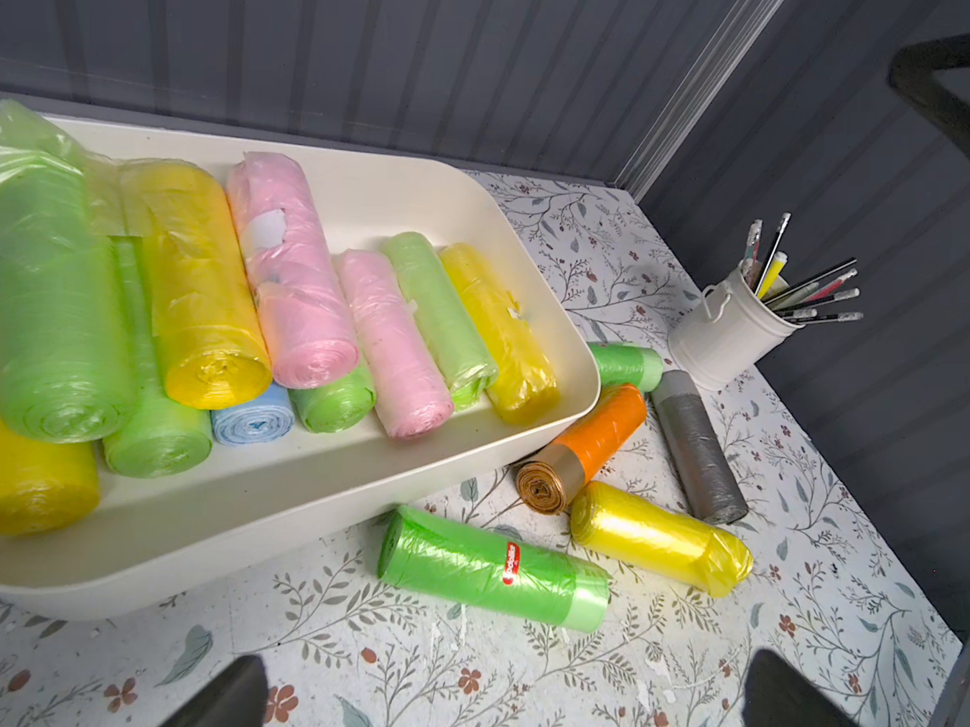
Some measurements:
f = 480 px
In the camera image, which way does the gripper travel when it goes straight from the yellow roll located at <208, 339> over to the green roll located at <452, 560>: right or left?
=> right
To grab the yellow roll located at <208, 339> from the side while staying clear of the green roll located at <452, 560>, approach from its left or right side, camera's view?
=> left
